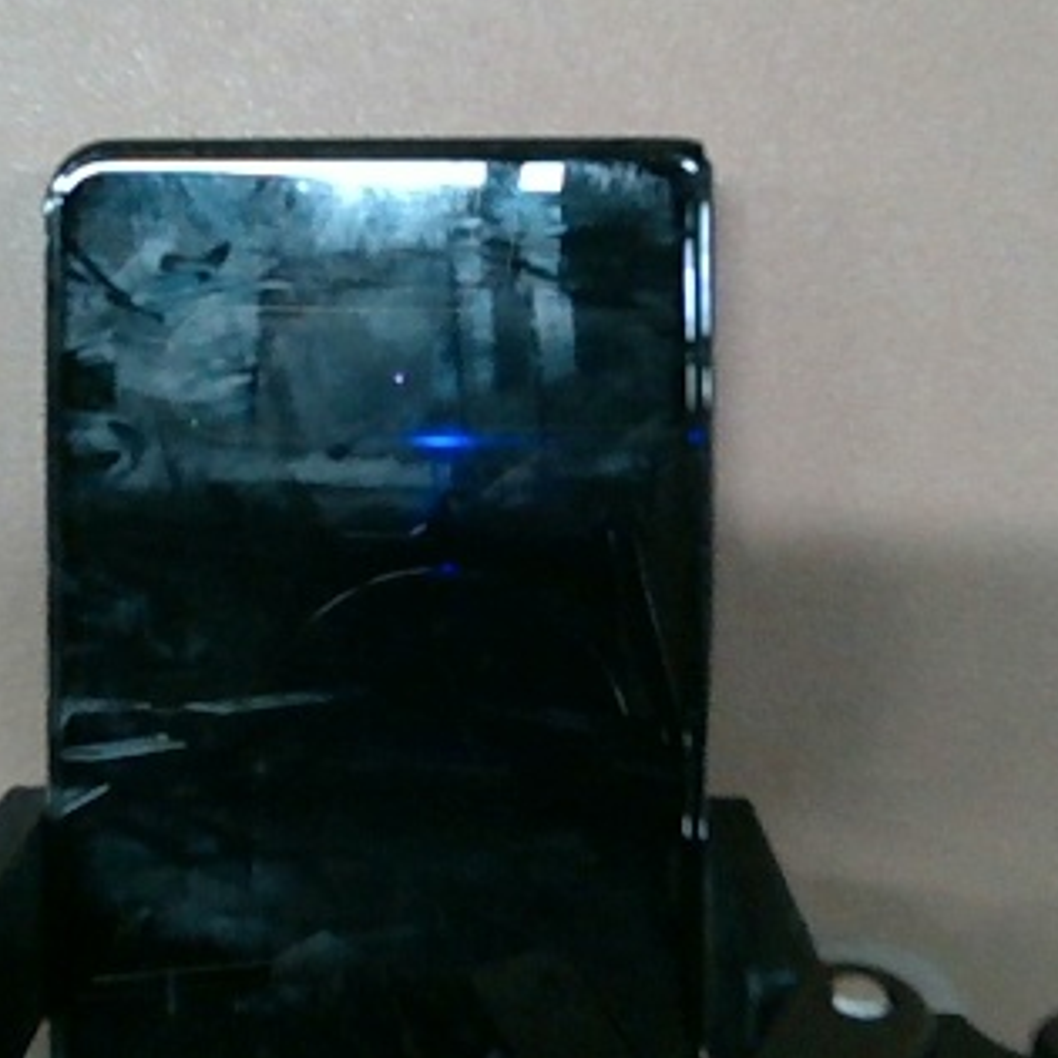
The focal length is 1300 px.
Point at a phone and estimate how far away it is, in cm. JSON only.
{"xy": [381, 394], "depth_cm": 13.8}
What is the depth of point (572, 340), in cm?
13.7
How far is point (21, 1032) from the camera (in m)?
0.132
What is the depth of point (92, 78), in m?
0.155
